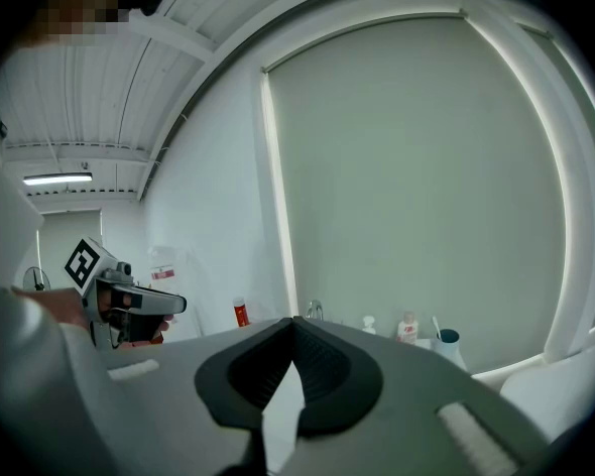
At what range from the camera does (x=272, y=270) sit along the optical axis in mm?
727

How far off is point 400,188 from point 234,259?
0.904 metres

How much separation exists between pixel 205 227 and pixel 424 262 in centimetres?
127.4

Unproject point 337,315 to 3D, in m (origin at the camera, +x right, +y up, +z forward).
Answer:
(0.209, -0.399, 0.725)

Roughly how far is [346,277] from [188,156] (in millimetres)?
1591

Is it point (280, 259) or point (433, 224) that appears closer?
point (433, 224)

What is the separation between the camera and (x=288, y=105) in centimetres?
78.0

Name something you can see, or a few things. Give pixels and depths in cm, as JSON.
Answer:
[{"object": "faucet", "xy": [316, 309], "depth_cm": 51.5}]

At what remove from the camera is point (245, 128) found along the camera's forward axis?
0.721m

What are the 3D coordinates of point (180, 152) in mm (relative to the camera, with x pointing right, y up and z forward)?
(-1209, 898, 1221)

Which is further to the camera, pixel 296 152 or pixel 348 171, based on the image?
pixel 296 152

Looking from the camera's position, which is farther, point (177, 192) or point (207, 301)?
point (177, 192)

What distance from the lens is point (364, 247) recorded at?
2.122 feet

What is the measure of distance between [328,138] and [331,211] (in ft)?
1.227

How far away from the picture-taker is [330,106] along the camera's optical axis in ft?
2.167

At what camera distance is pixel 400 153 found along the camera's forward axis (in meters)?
0.535

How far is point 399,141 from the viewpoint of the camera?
529 millimetres

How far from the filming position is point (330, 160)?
0.695 metres
